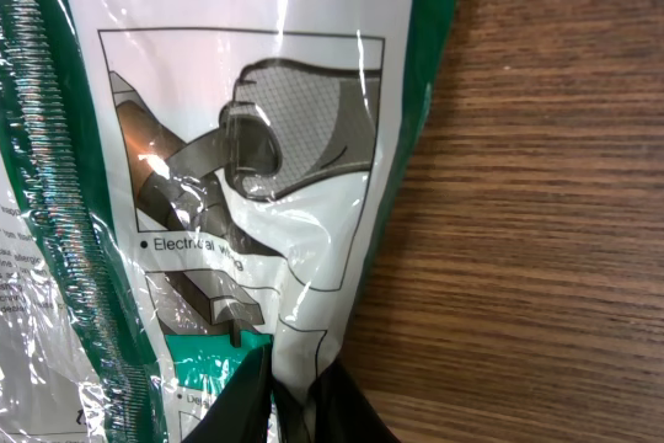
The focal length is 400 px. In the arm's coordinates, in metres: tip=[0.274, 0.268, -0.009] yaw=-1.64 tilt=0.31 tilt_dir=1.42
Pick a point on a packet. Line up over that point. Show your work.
Packet: at (161, 143)
Going straight down, the gripper lands at: (291, 366)
Error right in the image: about -0.026 m
Error up in the image: about 0.052 m
Image right, in the arm's axes = (cos(yaw), sin(yaw)) = (cos(-1.64), sin(-1.64)) = (-0.069, -0.998)
Image up, in the arm's axes = (-sin(yaw), cos(yaw)) = (0.998, -0.069)
Move = error right * image right + error up * image up = -0.026 * (-0.069, -0.998) + 0.052 * (0.998, -0.069) = (0.054, 0.022) m
New position = tip + move = (0.274, 0.268) + (0.054, 0.022) = (0.328, 0.290) m
Length of the move = sqrt(0.054^2 + 0.022^2) = 0.058 m
Lined up already (within 0.02 m)? 0.058 >= 0.02, so no
